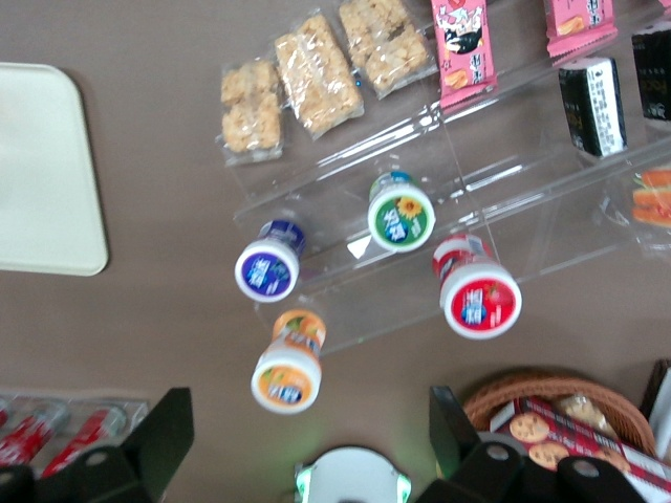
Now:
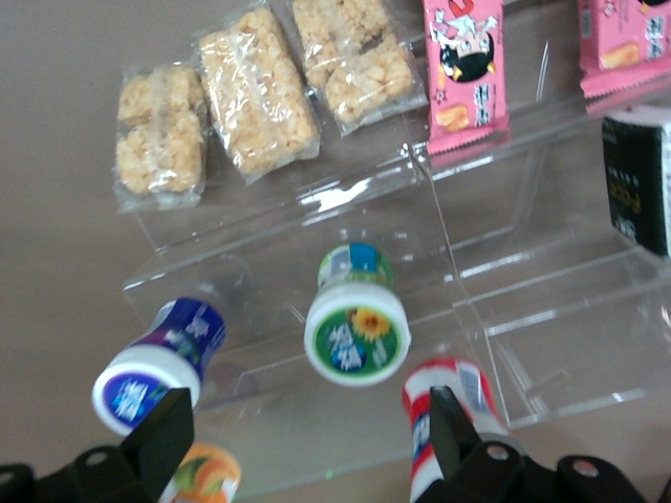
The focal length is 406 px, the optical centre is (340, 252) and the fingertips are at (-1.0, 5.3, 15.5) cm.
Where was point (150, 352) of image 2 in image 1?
[269, 240]
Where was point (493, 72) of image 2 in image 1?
[482, 45]
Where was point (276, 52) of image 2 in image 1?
[330, 45]
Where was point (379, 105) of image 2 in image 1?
[404, 75]
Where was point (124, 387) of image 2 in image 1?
[255, 263]
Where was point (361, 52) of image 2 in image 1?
[389, 39]
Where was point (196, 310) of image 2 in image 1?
[287, 226]
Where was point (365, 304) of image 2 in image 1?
[405, 194]
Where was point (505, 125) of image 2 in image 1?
[494, 81]
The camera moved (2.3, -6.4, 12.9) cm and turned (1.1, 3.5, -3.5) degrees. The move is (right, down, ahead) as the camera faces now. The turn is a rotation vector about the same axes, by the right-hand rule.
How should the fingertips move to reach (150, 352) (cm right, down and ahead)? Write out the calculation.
Match in image 1: (269, 240)
Lens distortion: small
Without the rotation = (269, 240) rotated by (-1.1, -3.5, 3.5) degrees = (244, 243)
Parallax in y = 243 - 352 = -109 px
Pixels from centre = 243 - 252 = -9 px
Depth = (focal length × move down - pixels from centre × move ahead) / parallax = (406 × (-6.4) - (-9) × 12.9) / (-109) = (-2598.4 - (-116.1)) / (-109) = -2482.3 / (-109) = 22.8 cm
Right of the camera ≈ -10.8 cm
Down from the camera ≈ 5.7 cm
Offset = (right, down, depth) - fingertips = (-10.8, 5.7, 22.8) - (-1.0, 5.3, 15.5) = (-9.8, 0.4, 7.3) cm
Between the fingers? no
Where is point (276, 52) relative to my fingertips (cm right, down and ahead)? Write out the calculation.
Match in image 1: (330, 45)
Lens distortion: small
Without the rotation = (330, 45) rotated by (-1.1, -3.5, 3.5) degrees = (318, 53)
Parallax in x = 318 - 276 = 42 px
Pixels from centre = 318 - 340 = -22 px
Depth = (focal length × move right - pixels from centre × move ahead) / parallax = (406 × 2.3 - (-22) × 12.9) / 42 = (933.8 - (-283.8)) / 42 = 1217.6 / 42 = 29.0 cm
Right of the camera = (x - centre x) × depth / focal length = (276 - 340) × 29.0 / 406 = -4.6 cm
Down from the camera = (y - centre y) × depth / focal length = (52 - 252) × 29.0 / 406 = -14.3 cm
Offset = (right, down, depth) - fingertips = (-4.6, -14.3, 29.0) - (-1.0, 5.3, 15.5) = (-3.6, -19.6, 13.5) cm
Between the fingers? no
